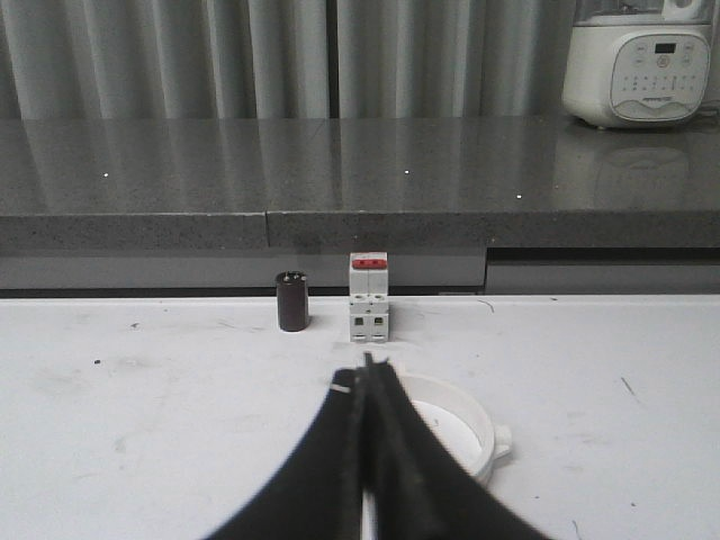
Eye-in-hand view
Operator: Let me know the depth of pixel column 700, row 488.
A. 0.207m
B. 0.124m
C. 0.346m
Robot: C. 0.346m
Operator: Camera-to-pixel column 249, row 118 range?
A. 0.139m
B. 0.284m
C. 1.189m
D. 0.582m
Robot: C. 1.189m
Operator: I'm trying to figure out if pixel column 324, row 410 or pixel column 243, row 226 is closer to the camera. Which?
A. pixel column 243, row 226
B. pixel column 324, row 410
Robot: B. pixel column 324, row 410
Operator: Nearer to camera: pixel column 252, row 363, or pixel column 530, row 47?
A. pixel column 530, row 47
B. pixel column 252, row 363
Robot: B. pixel column 252, row 363
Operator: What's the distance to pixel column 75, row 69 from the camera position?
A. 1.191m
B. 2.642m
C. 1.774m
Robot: A. 1.191m
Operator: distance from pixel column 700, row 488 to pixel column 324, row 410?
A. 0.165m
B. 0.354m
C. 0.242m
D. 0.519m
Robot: B. 0.354m
